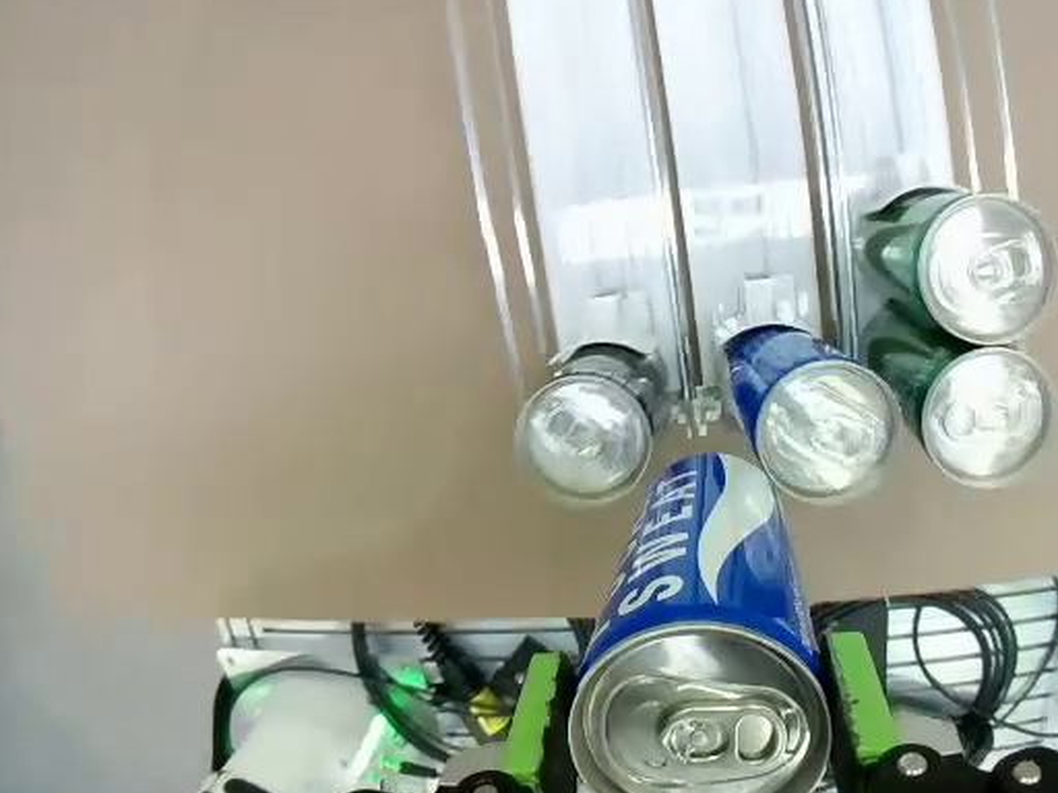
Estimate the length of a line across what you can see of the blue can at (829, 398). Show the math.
Physical size ≈ 5.1 cm
Endpoints: (751, 439), (875, 374)
Size in the image = √((875 − 751)² + (439 − 374)²) = 140 px
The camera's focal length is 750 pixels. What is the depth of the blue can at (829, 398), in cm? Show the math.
Depth = focal length × physical size ÷ size in the image = 750 × 5.1 ÷ 140 = 27.3 cm
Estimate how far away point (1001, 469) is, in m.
0.253
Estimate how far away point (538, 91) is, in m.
0.344
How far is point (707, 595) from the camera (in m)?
0.136
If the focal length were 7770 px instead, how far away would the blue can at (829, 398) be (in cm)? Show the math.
Depth = focal length × physical size ÷ size in the image = 7770 × 5.1 ÷ 140 = 283.1 cm
